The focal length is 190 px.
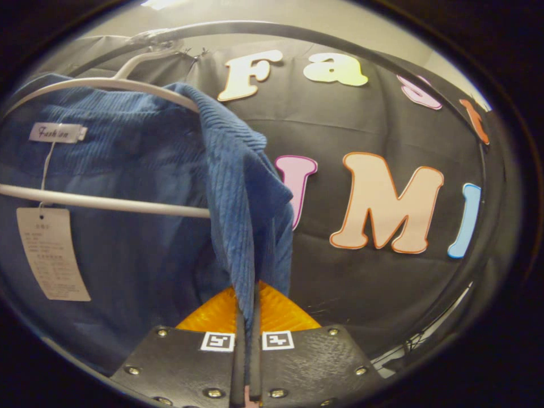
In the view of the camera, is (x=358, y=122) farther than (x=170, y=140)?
Yes

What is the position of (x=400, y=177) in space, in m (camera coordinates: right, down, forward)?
(0.374, -0.088, 0.415)

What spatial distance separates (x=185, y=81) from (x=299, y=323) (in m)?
1.11

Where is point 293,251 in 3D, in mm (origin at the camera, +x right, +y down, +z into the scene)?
(66, 159, 518)

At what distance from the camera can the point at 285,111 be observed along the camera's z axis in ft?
1.70

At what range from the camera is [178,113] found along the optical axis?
106 mm

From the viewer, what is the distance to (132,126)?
0.09 m

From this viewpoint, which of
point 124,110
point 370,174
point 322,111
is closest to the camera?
point 124,110

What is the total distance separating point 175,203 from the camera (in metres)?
0.12

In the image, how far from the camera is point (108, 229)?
0.266 ft

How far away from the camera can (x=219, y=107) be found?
0.374 ft

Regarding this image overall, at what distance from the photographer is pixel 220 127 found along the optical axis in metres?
0.10

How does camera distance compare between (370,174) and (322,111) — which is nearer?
(370,174)

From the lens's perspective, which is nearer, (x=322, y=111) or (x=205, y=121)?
(x=205, y=121)

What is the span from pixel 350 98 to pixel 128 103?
611 mm

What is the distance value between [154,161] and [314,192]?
0.44 metres

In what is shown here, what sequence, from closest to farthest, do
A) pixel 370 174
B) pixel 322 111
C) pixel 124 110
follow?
pixel 124 110
pixel 370 174
pixel 322 111

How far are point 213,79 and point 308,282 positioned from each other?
1019mm

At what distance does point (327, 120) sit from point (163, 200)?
1.726 ft

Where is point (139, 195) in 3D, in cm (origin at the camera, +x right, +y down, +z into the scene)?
(-9.1, -0.7, 10.0)

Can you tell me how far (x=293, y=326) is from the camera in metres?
0.07

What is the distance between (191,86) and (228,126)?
0.05 metres

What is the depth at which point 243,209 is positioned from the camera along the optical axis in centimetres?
10.6
